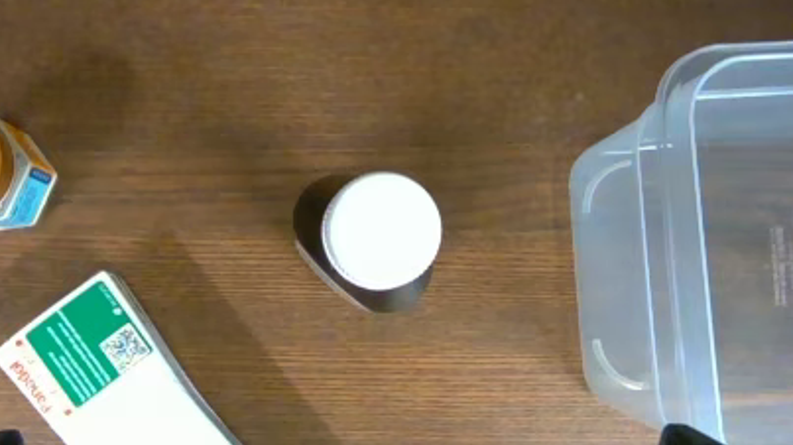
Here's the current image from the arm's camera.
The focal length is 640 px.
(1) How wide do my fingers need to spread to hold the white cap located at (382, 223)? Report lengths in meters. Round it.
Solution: about 0.03 meters
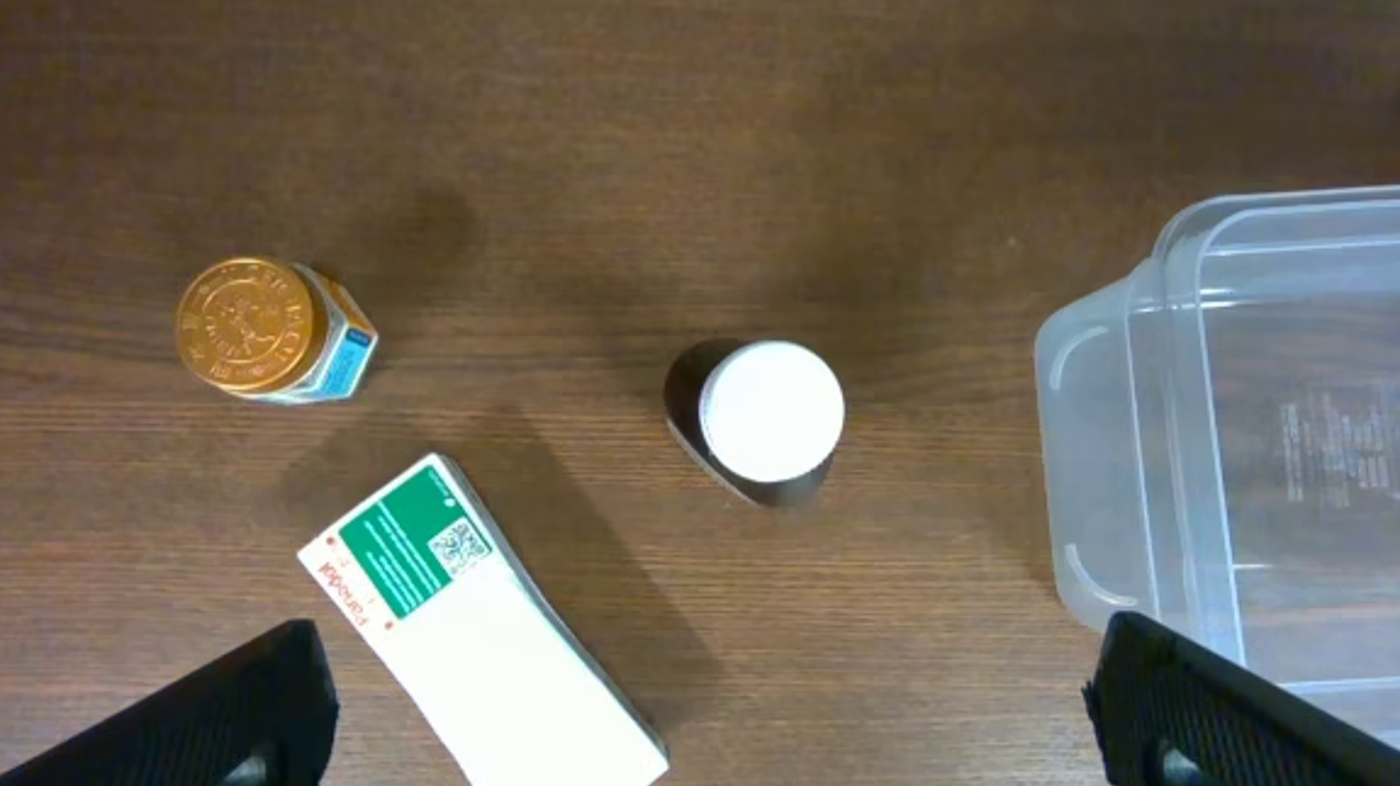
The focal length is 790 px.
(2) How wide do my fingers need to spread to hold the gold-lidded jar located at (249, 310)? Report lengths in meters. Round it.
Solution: about 0.04 meters
